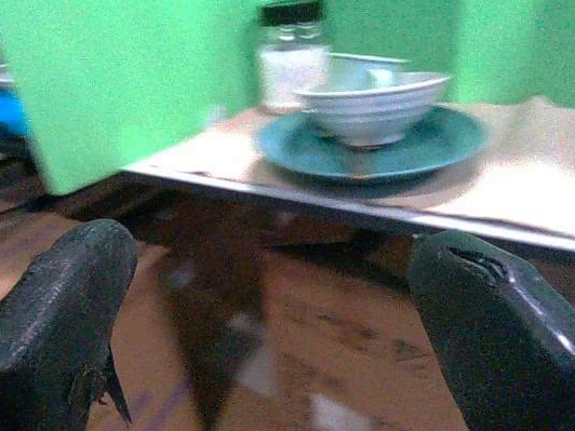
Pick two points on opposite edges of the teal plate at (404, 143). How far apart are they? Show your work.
Physical span ≈ 21.1 cm
Endpoints: (260, 151), (484, 140)
Span in pixels = √((484 − 260)² + (151 − 140)²) = 224 px
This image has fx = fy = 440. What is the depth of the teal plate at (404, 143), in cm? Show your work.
Depth = focal length × physical span ÷ span in pixels = 440 × 21.1 ÷ 224 = 41.4 cm
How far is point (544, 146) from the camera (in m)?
0.441
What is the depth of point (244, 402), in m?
0.968
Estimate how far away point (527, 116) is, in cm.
52.2
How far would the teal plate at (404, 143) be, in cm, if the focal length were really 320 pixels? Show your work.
Depth = focal length × physical span ÷ span in pixels = 320 × 21.1 ÷ 224 = 30.1 cm
